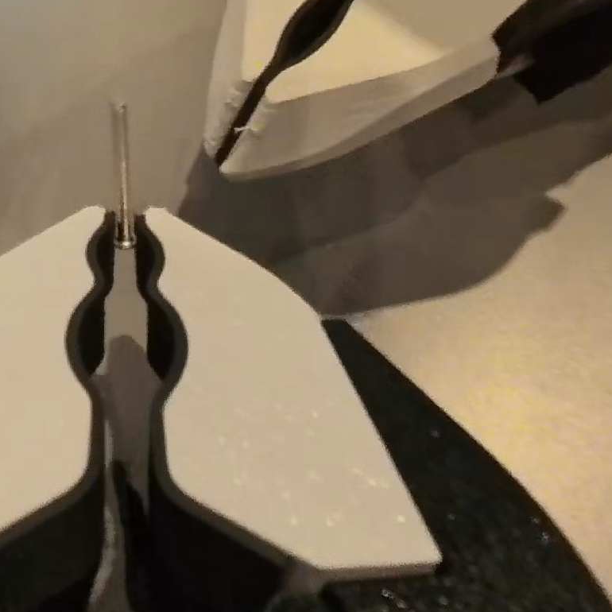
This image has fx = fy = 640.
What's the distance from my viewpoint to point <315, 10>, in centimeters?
13.4 cm

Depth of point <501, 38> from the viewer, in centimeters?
12.3 cm

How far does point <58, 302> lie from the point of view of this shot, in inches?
3.6 in

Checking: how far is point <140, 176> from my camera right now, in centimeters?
19.5 cm

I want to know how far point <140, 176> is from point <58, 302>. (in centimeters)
11.2 cm

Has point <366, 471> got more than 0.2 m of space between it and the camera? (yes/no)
No

